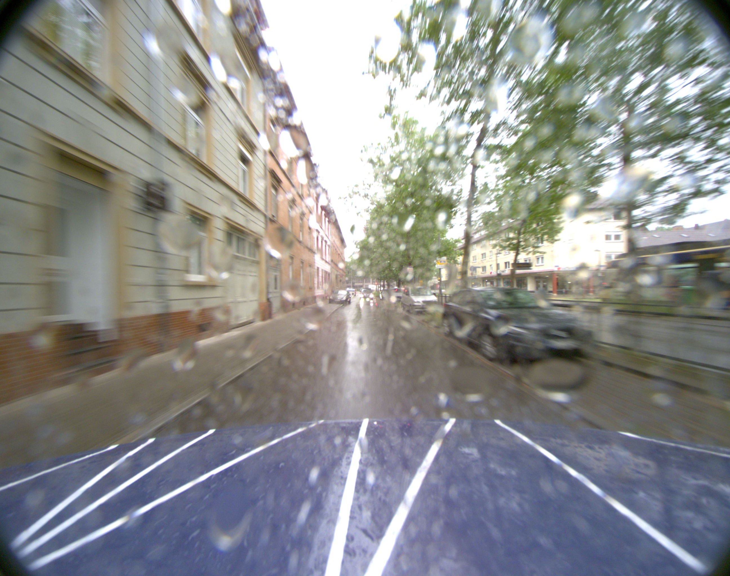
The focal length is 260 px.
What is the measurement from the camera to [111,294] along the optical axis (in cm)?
453

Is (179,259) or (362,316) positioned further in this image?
(362,316)

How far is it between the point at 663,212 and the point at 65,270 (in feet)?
64.7

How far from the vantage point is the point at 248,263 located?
1016cm

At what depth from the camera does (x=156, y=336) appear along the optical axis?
5.34 m

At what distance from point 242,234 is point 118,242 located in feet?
16.4

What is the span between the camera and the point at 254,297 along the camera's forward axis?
10.9 metres

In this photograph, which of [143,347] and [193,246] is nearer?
[143,347]

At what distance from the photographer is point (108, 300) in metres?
4.52

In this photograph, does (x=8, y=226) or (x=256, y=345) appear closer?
(x=8, y=226)

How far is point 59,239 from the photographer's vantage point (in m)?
4.38

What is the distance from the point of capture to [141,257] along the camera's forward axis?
5.13 meters

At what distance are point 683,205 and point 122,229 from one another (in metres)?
18.7

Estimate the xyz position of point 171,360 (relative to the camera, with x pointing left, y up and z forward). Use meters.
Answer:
(4.19, -1.50, 5.51)

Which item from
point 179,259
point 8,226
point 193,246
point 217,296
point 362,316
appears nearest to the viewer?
point 8,226

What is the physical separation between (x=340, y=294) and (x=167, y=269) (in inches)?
803

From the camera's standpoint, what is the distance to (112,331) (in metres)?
4.53

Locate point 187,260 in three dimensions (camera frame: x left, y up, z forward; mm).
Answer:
(4709, 800, 6750)

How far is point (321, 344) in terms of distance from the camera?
7.88 meters

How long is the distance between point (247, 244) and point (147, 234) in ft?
16.7

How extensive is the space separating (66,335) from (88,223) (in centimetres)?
197

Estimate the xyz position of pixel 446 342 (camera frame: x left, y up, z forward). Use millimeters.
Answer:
(-2346, -1503, 7495)

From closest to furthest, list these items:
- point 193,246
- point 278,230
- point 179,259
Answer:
point 179,259
point 193,246
point 278,230
